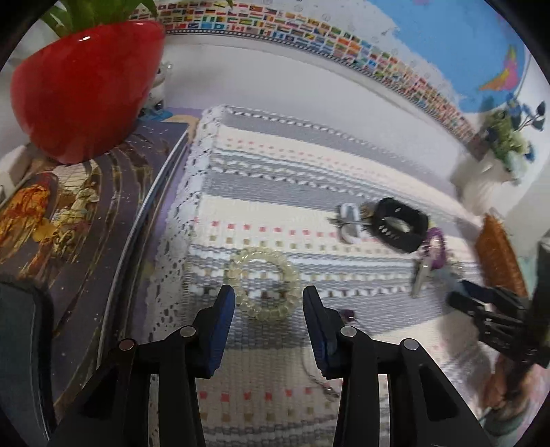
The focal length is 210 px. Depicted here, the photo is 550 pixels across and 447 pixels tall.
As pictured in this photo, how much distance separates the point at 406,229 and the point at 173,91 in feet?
1.29

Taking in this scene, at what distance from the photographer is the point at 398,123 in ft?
1.00

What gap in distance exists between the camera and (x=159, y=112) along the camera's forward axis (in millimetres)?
250

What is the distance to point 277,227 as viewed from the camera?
0.18 m

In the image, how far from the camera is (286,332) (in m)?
0.13

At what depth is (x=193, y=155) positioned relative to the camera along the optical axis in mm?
203

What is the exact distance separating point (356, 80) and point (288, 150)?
7.15 inches

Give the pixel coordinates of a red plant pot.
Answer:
[83, 86]

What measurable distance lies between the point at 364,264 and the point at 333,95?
0.886ft

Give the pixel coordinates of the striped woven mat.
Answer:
[309,179]

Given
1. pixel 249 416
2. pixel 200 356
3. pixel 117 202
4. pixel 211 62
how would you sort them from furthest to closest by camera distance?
1. pixel 211 62
2. pixel 117 202
3. pixel 249 416
4. pixel 200 356

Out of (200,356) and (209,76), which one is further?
(209,76)

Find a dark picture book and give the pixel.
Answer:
(69, 213)

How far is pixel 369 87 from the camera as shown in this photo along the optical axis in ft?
0.84

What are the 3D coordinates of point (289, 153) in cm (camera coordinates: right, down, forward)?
(2.3, -10.0, 24.7)

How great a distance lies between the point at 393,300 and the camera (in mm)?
162

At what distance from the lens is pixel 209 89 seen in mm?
265

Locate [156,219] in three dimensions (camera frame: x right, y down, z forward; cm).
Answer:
(-9.2, -1.3, 15.4)

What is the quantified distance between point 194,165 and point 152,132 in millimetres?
58

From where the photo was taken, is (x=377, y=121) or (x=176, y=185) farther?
(x=377, y=121)
